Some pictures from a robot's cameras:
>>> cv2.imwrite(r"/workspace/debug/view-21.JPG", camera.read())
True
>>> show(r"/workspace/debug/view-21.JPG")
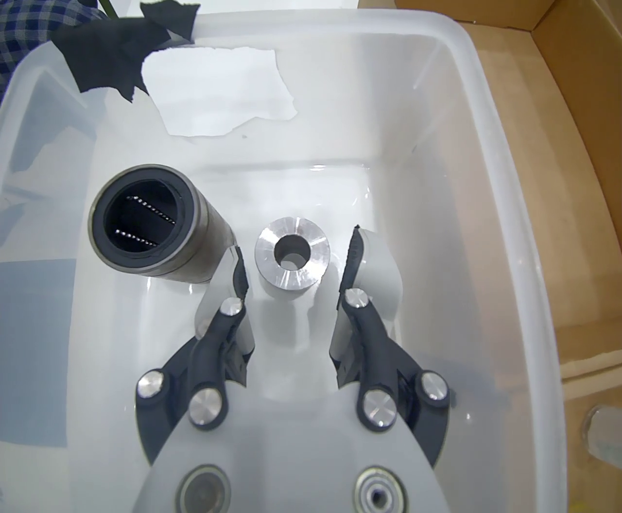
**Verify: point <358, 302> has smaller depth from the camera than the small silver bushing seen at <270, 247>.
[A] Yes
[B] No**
[A]

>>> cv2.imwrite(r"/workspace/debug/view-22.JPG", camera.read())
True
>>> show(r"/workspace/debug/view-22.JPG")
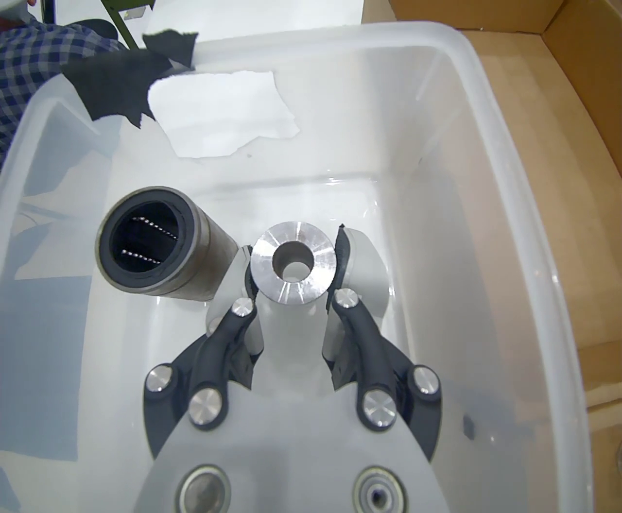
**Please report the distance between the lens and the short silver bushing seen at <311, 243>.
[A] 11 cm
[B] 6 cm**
[A]

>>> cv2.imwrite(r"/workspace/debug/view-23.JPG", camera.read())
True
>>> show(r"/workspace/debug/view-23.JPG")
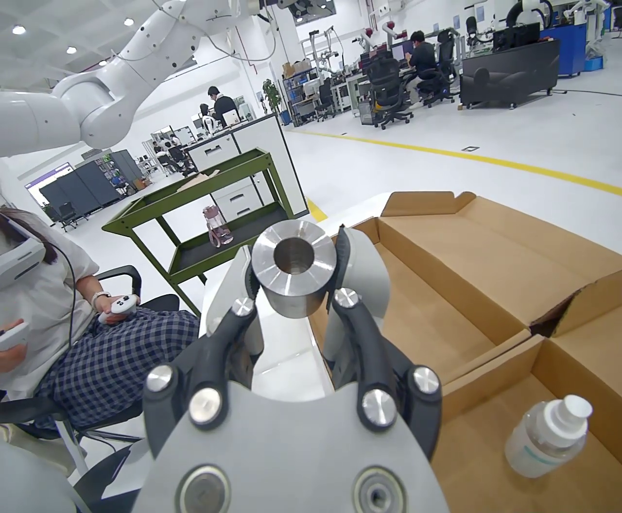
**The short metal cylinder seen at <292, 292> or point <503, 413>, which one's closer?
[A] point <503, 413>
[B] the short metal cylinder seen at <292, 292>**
[B]

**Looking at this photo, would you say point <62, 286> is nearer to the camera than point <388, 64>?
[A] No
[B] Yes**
[B]

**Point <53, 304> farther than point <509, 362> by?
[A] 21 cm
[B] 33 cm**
[B]

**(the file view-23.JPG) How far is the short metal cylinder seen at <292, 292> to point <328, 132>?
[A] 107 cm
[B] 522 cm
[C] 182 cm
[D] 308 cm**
[B]

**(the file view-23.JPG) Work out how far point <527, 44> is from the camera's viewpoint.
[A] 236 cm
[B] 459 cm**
[A]

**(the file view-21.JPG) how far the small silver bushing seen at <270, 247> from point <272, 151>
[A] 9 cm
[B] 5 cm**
[A]

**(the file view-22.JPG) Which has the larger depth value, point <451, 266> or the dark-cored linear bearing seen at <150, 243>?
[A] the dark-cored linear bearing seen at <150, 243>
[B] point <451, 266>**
[A]

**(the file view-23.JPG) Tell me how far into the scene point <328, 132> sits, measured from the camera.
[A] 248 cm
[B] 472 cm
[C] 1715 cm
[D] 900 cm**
[B]

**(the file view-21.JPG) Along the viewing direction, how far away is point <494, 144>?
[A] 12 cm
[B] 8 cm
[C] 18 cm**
[B]

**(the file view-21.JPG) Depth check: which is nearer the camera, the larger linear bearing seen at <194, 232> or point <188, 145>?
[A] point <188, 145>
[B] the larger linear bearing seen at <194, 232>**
[B]

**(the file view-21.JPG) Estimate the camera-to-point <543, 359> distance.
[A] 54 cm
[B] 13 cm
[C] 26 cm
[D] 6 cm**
[D]

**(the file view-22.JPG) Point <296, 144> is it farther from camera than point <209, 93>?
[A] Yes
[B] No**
[A]

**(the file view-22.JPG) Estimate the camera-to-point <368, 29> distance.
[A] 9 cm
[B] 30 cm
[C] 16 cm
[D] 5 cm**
[A]

